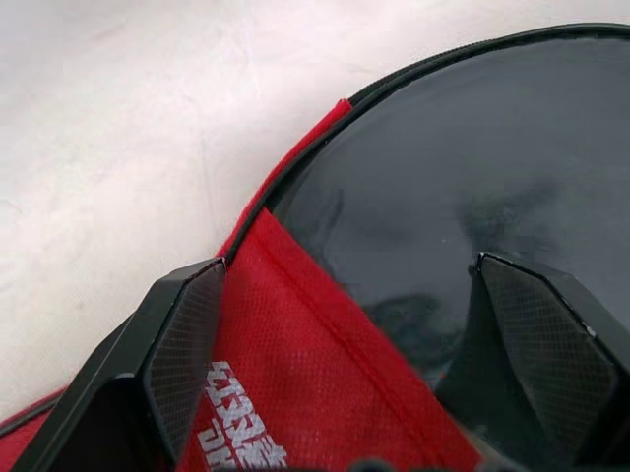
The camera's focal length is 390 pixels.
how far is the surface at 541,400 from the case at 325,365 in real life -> 1.8 inches.
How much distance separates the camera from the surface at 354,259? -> 4.2 inches.
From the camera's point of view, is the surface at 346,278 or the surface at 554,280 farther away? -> The surface at 346,278.
